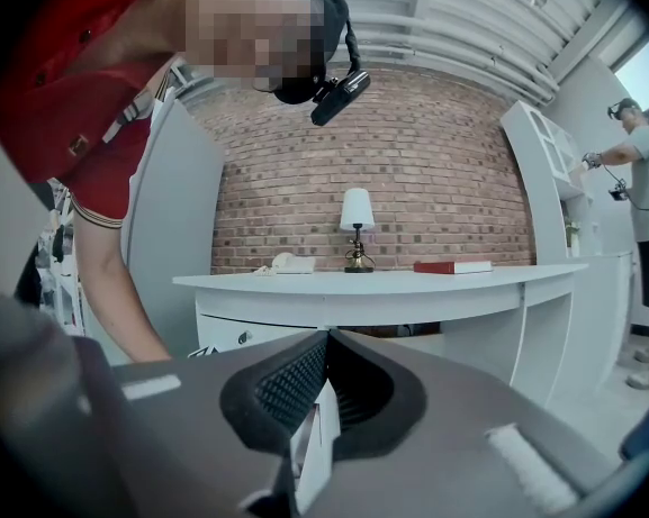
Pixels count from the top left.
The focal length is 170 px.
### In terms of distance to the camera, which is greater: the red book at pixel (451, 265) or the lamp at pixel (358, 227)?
The lamp, by depth.

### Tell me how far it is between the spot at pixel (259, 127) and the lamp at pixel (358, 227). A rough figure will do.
approx 41 inches

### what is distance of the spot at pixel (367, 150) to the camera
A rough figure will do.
Somewhere near 35 inches.

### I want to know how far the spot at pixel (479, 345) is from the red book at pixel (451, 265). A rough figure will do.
Approximately 13 inches.

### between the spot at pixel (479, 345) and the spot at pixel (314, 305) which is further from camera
Looks like the spot at pixel (479, 345).

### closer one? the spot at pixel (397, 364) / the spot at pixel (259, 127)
Should be the spot at pixel (397, 364).

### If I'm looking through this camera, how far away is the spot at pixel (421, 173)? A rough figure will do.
About 34 inches from the camera.

